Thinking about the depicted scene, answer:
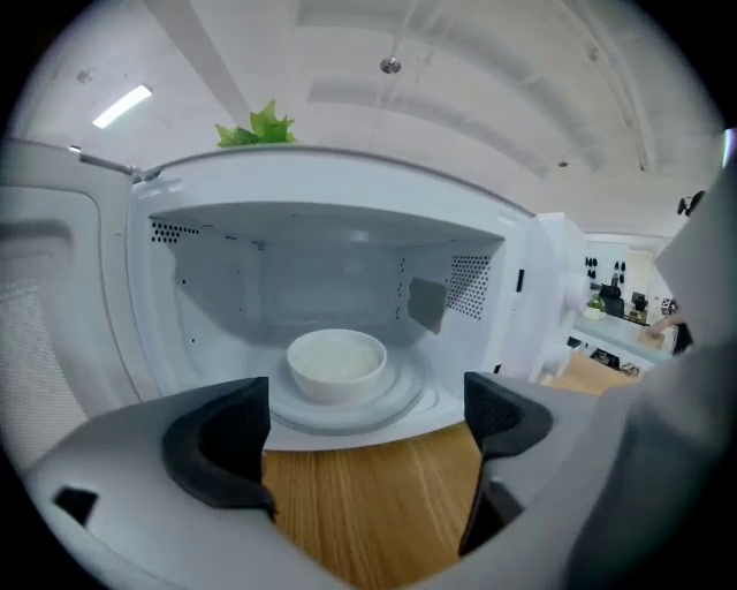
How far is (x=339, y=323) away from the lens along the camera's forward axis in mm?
377

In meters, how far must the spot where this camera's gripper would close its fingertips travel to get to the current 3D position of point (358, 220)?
0.11

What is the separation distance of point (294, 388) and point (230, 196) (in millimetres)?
172

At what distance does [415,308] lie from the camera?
0.981ft

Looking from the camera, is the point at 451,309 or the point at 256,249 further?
the point at 256,249

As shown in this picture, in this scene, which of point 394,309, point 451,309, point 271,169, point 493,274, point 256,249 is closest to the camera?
point 271,169

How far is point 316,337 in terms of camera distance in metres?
0.20

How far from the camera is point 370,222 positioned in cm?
13.8

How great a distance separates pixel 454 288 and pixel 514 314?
75 millimetres

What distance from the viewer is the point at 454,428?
0.518 ft

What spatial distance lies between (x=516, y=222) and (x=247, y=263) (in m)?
0.36

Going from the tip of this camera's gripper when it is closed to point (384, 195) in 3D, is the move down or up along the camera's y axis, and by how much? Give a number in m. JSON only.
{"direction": "up", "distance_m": 0.113}

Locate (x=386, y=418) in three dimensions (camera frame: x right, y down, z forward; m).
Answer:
(0.017, 0.120, 0.145)

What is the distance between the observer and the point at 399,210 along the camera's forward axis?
102 mm

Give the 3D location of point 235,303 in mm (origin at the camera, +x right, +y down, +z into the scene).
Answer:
(-203, 16, 226)

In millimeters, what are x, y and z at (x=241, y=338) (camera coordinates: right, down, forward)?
(-199, 70, 231)

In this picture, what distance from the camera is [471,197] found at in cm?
11.0

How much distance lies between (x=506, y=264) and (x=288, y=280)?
1.159 ft

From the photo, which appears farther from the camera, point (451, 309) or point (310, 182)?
point (451, 309)

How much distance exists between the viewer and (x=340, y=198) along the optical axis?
0.306 ft

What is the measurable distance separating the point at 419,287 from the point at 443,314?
7.9cm

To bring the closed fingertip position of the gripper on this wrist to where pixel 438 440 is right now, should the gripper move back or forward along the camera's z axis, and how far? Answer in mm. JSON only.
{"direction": "forward", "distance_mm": 34}

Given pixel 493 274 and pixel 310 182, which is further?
pixel 493 274

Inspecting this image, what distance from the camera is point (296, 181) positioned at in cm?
8.5

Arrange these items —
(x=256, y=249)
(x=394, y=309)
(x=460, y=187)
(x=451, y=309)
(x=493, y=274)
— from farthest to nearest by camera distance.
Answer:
(x=394, y=309) > (x=256, y=249) > (x=451, y=309) > (x=493, y=274) > (x=460, y=187)

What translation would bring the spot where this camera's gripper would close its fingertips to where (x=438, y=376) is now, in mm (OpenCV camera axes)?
(88, 61, 107)

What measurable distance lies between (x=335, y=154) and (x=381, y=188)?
3.4cm
